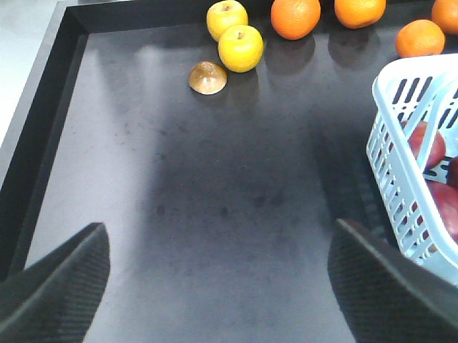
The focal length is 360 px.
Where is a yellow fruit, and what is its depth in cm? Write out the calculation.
Location: (240, 44)
Edges: (240, 25), (240, 72)
Size in pixels = 72 - 25 = 47 px
Real size ≈ 8.1 cm
Distance = focal length · real size / size in pixels = 360 · 8.1 / 47 = 62.0 cm
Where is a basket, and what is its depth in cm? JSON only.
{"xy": [408, 78], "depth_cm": 44.7}
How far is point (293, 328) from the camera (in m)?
0.407
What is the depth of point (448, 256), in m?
0.314
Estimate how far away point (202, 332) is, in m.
0.410
